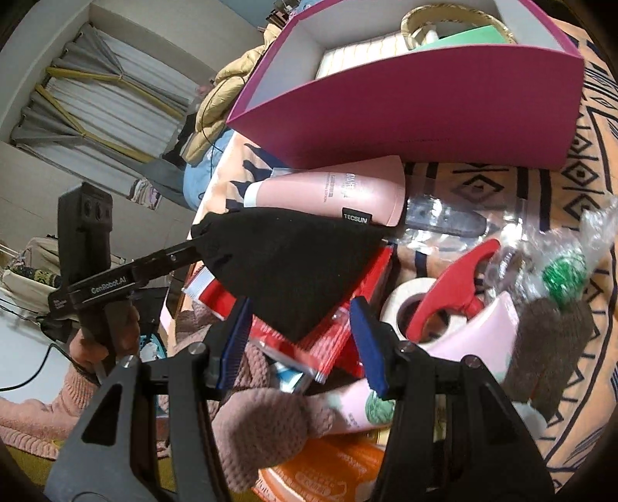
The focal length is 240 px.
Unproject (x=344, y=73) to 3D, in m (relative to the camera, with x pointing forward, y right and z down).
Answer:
(0.113, 0.026, -0.100)

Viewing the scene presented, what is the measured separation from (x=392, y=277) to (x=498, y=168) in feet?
0.402

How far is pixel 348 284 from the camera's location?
0.466 feet

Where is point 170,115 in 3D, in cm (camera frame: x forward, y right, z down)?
(194.1, -133.1, -130.5)

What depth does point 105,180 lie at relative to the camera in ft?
5.346

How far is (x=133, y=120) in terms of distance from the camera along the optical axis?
1.676 m

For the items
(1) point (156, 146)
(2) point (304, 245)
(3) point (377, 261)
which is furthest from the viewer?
(1) point (156, 146)

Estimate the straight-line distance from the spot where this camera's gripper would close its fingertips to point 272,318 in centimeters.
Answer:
2.6

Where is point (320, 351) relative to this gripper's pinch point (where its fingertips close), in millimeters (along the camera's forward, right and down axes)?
(-7, 11, 24)

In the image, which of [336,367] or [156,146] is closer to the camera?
[336,367]

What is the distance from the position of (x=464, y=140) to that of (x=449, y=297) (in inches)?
4.23

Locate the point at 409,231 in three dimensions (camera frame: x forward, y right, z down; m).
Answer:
(0.167, 0.083, -0.008)

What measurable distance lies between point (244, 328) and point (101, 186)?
96.28 inches

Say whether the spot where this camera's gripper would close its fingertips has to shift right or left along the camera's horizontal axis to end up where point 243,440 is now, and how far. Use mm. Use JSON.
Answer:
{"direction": "left", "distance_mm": 28}

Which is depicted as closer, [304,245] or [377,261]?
[377,261]

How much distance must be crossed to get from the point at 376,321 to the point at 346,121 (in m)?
0.140

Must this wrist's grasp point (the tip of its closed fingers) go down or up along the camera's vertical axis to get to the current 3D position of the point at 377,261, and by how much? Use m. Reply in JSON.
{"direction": "up", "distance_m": 0.024}

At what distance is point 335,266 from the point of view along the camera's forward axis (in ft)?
0.499

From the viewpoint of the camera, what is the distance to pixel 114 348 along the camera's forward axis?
0.155 metres

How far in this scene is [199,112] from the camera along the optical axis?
0.832 metres

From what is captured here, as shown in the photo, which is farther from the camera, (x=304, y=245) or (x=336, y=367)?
(x=304, y=245)

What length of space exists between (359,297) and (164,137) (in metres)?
2.575

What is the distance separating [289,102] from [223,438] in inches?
8.58

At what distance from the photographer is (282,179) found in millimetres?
229

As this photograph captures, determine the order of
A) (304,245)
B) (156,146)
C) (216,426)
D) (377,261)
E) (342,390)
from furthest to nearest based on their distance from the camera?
(156,146), (304,245), (377,261), (342,390), (216,426)

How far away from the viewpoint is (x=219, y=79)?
2.644ft

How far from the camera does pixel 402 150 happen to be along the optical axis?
0.170 meters
